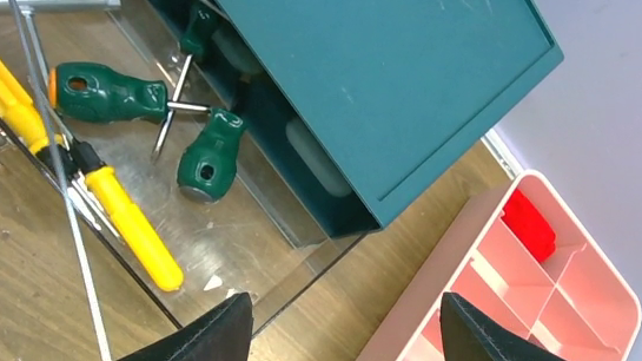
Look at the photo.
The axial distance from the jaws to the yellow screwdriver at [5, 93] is 143 mm.
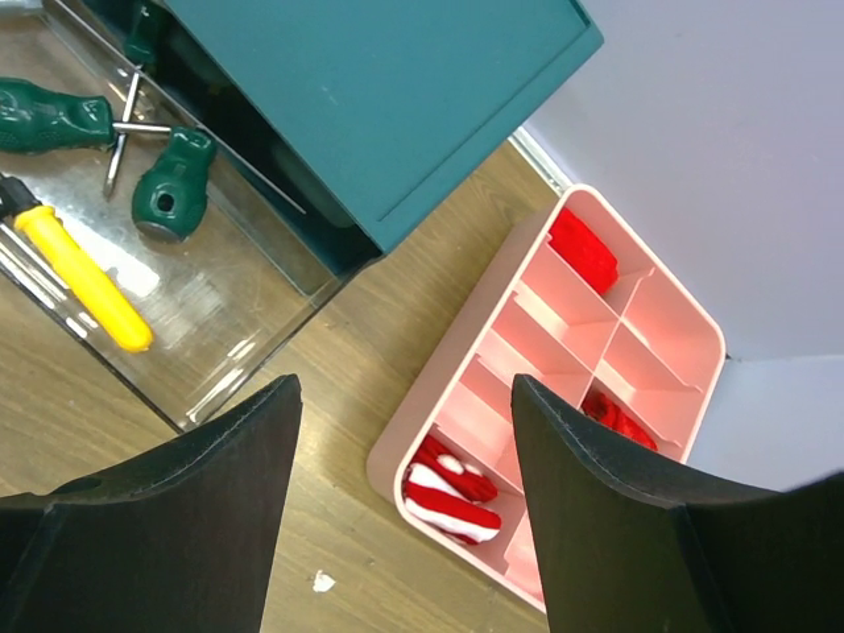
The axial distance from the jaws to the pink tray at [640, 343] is 204 mm.
